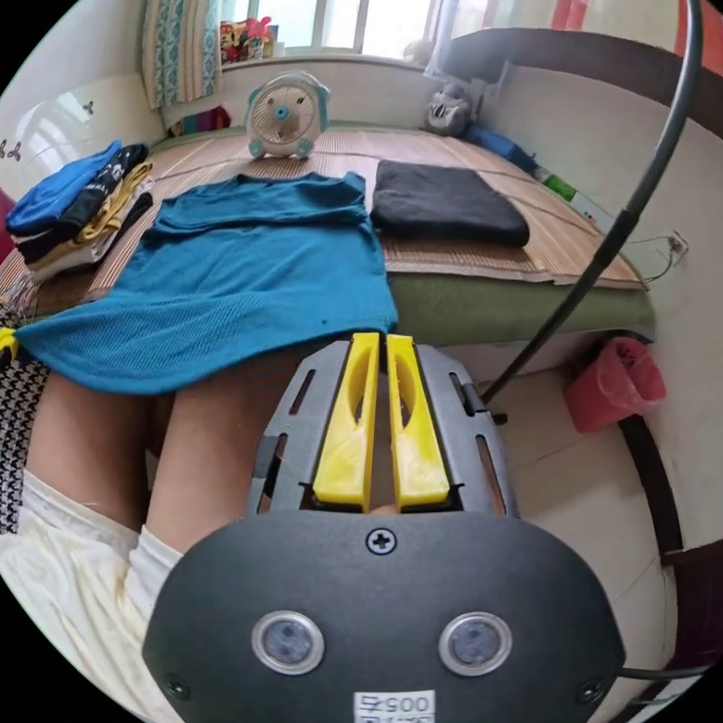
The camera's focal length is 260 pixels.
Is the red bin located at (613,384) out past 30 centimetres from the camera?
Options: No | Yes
Yes
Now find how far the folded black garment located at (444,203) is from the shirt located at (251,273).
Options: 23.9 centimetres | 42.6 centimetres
42.6 centimetres
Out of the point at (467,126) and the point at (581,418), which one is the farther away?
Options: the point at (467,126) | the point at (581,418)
the point at (467,126)
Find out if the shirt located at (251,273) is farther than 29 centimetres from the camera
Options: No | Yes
Yes
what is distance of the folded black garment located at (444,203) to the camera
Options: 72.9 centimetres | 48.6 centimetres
48.6 centimetres
